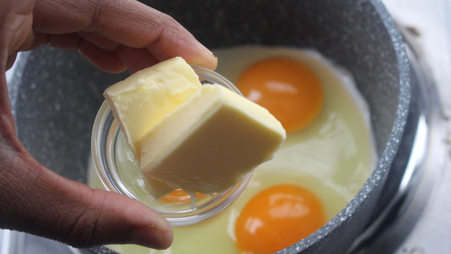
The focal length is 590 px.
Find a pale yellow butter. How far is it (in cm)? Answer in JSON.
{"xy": [190, 130], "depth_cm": 18.8}
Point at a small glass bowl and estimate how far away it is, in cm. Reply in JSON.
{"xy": [130, 175], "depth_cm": 23.8}
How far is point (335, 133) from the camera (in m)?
0.303
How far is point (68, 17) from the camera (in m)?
0.229
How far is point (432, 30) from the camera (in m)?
0.309
